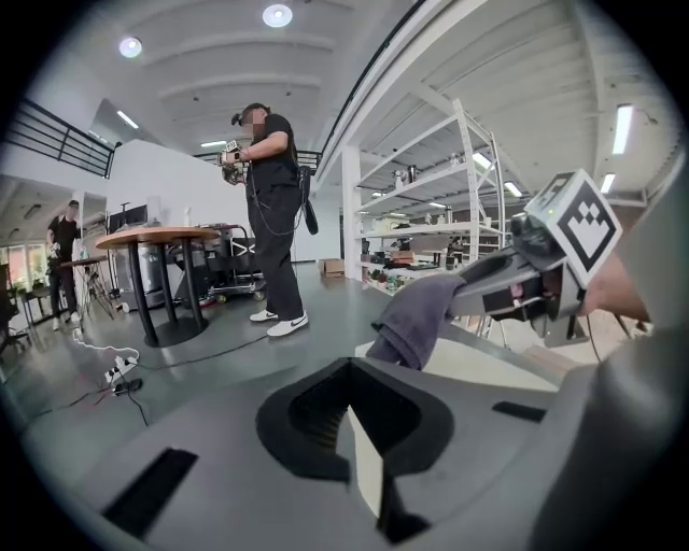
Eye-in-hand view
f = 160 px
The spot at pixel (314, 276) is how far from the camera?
About 3.18 metres
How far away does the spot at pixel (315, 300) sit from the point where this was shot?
About 1.72 metres
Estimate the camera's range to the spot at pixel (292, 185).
About 0.91 metres
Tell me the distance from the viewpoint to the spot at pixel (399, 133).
About 2.23 metres
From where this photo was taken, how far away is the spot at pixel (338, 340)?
About 0.98 metres
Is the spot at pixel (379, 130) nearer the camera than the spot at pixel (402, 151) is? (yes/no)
No
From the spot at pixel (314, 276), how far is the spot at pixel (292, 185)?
About 2.35 metres
